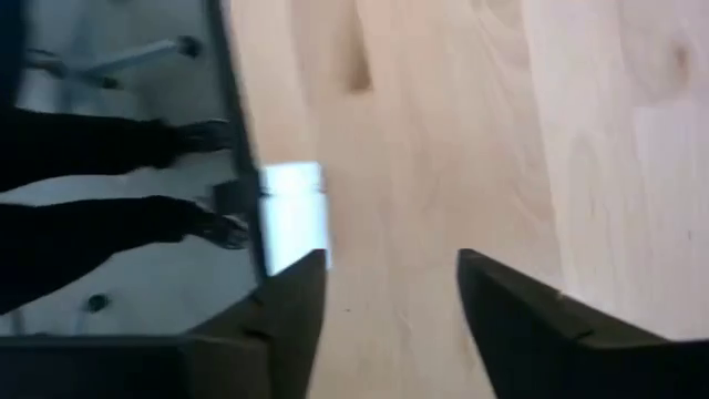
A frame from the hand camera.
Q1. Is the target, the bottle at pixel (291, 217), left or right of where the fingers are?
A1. Compared with the jaws, the bottle at pixel (291, 217) is off to the left.

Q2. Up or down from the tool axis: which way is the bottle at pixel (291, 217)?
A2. In gripper coordinates, pointing straight at the bottle at pixel (291, 217) requires the gripper to move down.

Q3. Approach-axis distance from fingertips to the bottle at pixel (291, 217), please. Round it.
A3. Moving straight along its axis, the tool tip reaches the level of the bottle at pixel (291, 217) after 5 inches.

